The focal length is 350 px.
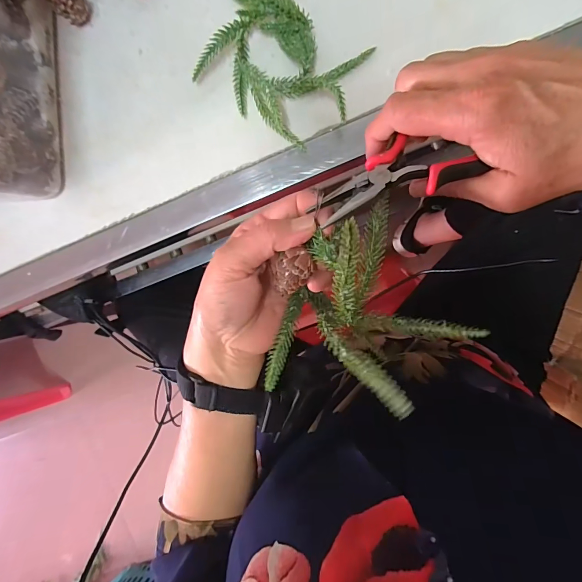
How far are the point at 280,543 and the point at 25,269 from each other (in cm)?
32.1

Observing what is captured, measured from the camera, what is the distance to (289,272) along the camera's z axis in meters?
0.197

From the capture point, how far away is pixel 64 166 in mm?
311

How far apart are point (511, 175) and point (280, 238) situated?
0.123 meters

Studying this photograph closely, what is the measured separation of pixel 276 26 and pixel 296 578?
1.221ft

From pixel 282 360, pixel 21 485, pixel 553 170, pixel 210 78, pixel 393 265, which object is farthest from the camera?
pixel 21 485

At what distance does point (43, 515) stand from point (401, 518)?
1.572 m

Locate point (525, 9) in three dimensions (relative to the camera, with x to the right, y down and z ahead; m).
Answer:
(0.177, -0.213, 0.257)

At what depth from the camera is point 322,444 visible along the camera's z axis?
258 millimetres

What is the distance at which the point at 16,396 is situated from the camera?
105.7 centimetres

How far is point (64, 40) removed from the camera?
0.302 meters

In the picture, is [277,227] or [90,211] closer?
[277,227]

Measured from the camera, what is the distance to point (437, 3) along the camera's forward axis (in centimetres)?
26.4

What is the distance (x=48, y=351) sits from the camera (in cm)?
115.3

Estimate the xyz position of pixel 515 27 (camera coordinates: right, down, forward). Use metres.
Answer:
(0.171, -0.201, 0.260)

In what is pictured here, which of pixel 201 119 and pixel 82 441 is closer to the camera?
pixel 201 119

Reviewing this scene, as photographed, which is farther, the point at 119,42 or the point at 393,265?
the point at 393,265

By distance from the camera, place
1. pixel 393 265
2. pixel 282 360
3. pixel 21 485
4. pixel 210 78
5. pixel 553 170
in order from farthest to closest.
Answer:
pixel 21 485, pixel 393 265, pixel 210 78, pixel 282 360, pixel 553 170

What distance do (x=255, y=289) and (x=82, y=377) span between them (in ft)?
4.171

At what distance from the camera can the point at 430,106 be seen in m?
0.179

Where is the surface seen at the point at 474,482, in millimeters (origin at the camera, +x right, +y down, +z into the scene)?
(104, 108, 197)

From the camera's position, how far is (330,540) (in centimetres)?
19.8

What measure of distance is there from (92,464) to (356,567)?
1.400 metres
